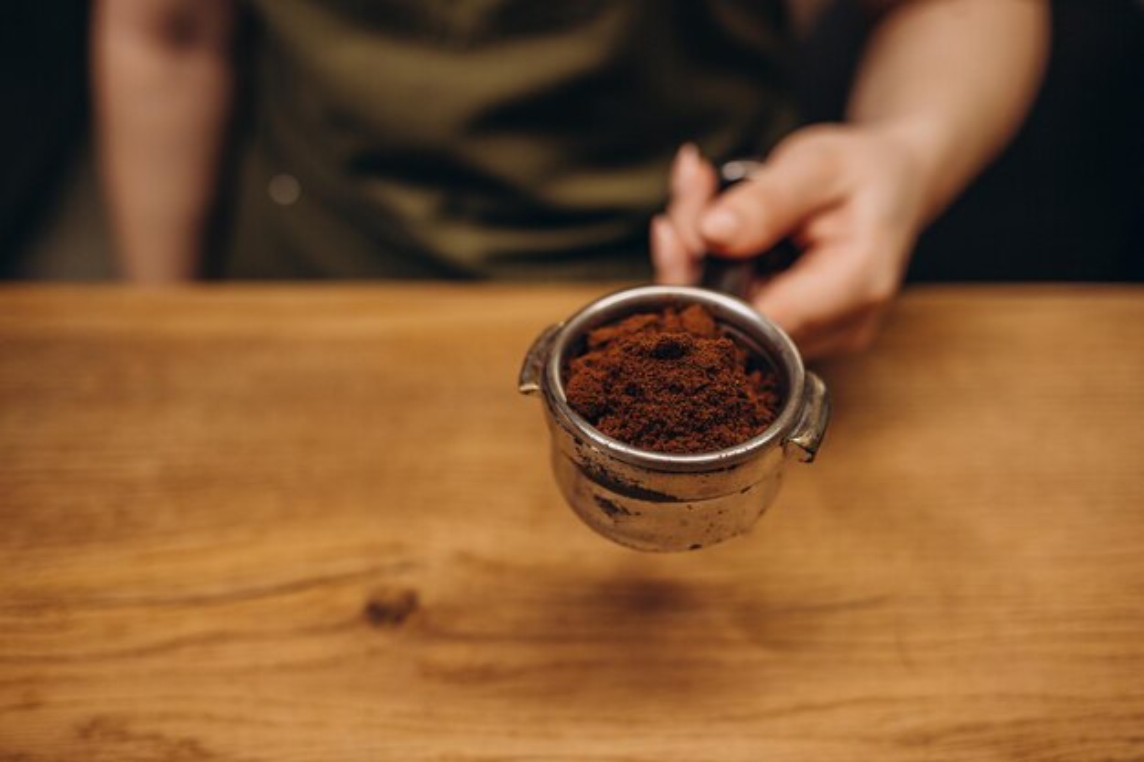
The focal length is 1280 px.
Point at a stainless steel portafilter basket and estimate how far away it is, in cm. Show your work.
Location: (673, 479)
Edges: (549, 428), (819, 443)
Size in pixels = sqrt((819 - 549)^2 + (443 - 428)^2) = 270 px
Actual size ≈ 7.2 cm
Distance from the camera = focal length * actual size / size in pixels = 1280 * 7.2 / 270 = 34.1 cm
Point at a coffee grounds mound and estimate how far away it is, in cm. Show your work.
Location: (671, 384)
Edges: (567, 368), (779, 401)
Size in pixels = sqrt((779 - 567)^2 + (401 - 368)^2) = 215 px
Actual size ≈ 5.6 cm
Distance from the camera = focal length * actual size / size in pixels = 1280 * 5.6 / 215 = 33.3 cm
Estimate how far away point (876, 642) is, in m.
0.397
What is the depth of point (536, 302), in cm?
49.4
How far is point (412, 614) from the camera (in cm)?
40.5
